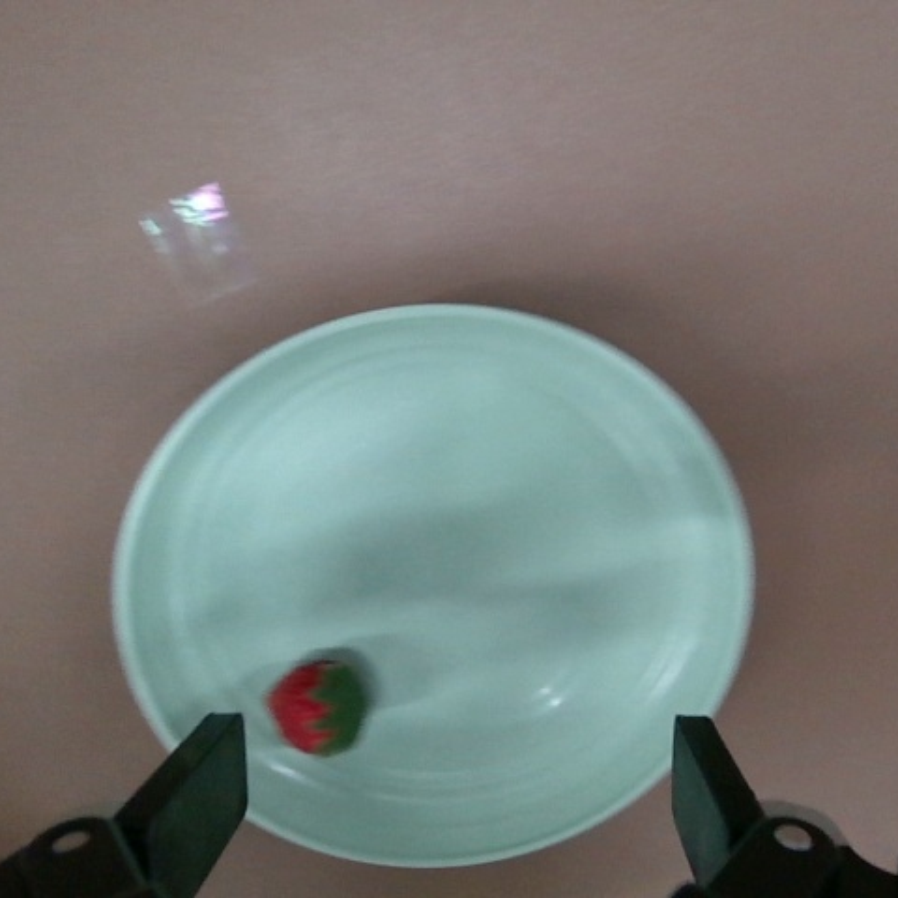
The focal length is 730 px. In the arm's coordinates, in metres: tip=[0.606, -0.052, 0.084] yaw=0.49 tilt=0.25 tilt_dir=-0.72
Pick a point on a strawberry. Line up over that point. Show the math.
Strawberry: pixel (317, 702)
Going straight down, the gripper lands at: (453, 563)
Error right in the image: about -0.045 m
Error up in the image: about -0.034 m
Image right, in the arm's axes = (cos(yaw), sin(yaw)) = (cos(0.49), sin(0.49)) = (0.882, 0.471)
Image up, in the arm's axes = (-sin(yaw), cos(yaw)) = (-0.471, 0.882)
Move = error right * image right + error up * image up = -0.045 * (0.882, 0.471) + (-0.034) * (-0.471, 0.882) = (-0.024, -0.051) m
New position = tip + move = (0.606, -0.052) + (-0.024, -0.051) = (0.582, -0.103) m
Distance to move = sqrt((-0.024)^2 + (-0.051)^2) = 0.056 m
Lined up before moving (within 0.02 m)? 0.056 >= 0.02, so no
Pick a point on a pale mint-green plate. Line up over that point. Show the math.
Pale mint-green plate: pixel (461, 496)
Going straight down, the gripper lands at: (453, 563)
Error right in the image: about 0.004 m
Error up in the image: about 0.024 m
Image right, in the arm's axes = (cos(yaw), sin(yaw)) = (cos(0.49), sin(0.49)) = (0.882, 0.471)
Image up, in the arm's axes = (-sin(yaw), cos(yaw)) = (-0.471, 0.882)
Move = error right * image right + error up * image up = 0.004 * (0.882, 0.471) + 0.024 * (-0.471, 0.882) = (-0.008, 0.023) m
New position = tip + move = (0.606, -0.052) + (-0.008, 0.023) = (0.598, -0.029) m
Distance to move = sqrt((-0.008)^2 + 0.023^2) = 0.024 m
Lined up before moving (within 0.02 m)? 0.024 >= 0.02, so no
